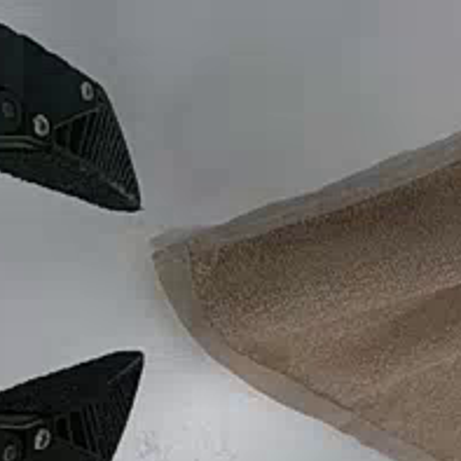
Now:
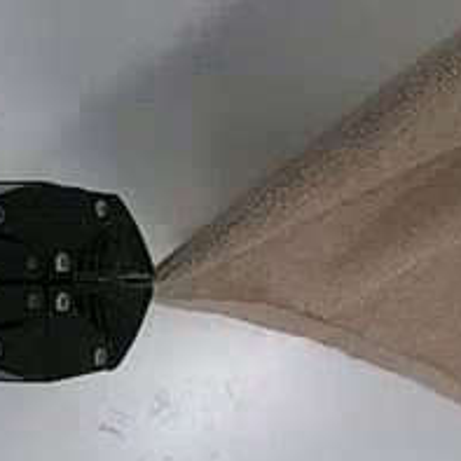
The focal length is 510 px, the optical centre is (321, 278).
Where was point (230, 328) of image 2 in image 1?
[236, 378]
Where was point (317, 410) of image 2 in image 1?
out of view
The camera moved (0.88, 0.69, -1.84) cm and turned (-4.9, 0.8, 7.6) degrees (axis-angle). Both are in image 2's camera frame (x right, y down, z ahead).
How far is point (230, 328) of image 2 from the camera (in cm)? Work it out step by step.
Same point in image 1: (236, 378)
Lens distortion: small
With the camera's turn undone = (236, 378) rotated by (4.9, -0.8, -7.6) degrees = (241, 344)
Disparity in y = 344 - 328 = 16 px
Pixels from centre = 344 - 278 = 66 px
Depth = (focal length * move down - pixels from centre * move ahead) / disparity = (510 * 0.69 - 66 * (-1.84)) / 16 = (351.9 - (-121.44)) / 16 = 473.34 / 16 = 29.6 cm
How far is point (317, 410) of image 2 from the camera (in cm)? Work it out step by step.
Same point in image 1: out of view, so can't triangulate
Depth by eye: about 34.9 cm
